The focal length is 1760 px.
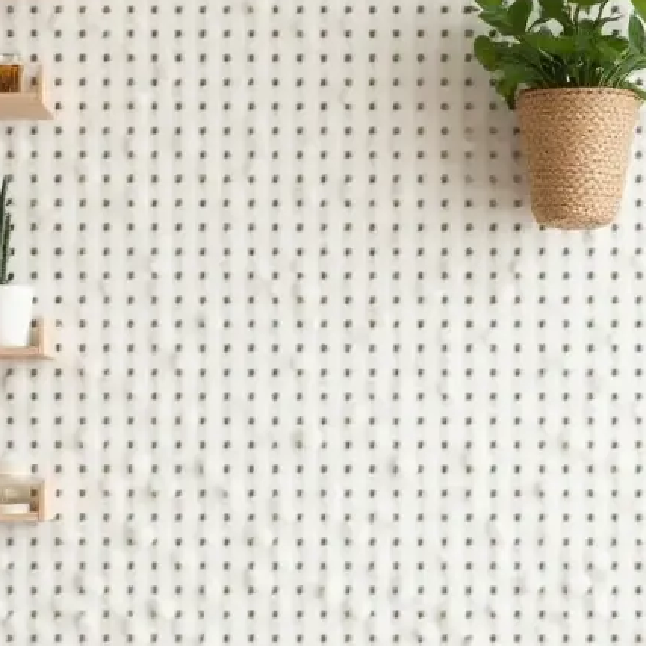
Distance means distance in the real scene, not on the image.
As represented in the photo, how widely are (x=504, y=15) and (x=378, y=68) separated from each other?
0.24 m

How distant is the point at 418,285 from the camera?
2602 millimetres

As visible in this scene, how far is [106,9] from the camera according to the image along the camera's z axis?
264 centimetres

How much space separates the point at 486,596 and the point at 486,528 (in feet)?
0.33

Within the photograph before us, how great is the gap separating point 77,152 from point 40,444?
434mm

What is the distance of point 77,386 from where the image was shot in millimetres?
2583

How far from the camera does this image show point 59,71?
8.63 feet

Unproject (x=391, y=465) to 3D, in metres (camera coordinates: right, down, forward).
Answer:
(0.10, 0.21, 2.57)

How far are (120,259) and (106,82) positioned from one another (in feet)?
0.86

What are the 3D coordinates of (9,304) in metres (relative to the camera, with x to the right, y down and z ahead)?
(-0.44, -0.03, 2.49)

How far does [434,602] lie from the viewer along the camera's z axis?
2.55 meters

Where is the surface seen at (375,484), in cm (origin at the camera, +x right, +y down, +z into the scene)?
(8, 24, 257)

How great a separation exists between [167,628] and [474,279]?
2.24 ft

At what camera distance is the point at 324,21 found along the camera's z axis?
8.65 ft

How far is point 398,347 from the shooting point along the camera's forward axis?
102 inches

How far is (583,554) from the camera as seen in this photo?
256 centimetres

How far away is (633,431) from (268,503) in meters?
0.55

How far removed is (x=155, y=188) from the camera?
2.61 m
